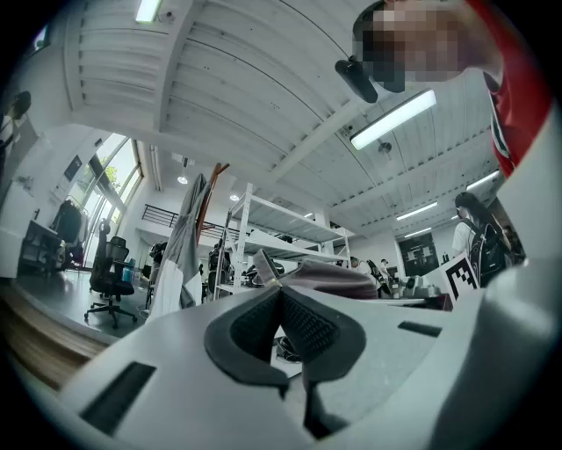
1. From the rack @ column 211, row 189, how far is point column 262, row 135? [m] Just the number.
1.47
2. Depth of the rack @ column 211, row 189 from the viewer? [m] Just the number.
0.63
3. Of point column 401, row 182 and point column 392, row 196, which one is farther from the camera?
point column 392, row 196
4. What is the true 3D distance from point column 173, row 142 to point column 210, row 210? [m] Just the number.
4.48
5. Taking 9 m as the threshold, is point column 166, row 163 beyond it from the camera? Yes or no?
No.
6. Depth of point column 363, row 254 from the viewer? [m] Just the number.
4.97
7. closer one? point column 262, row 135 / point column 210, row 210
point column 262, row 135
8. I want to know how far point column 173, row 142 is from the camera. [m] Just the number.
1.35
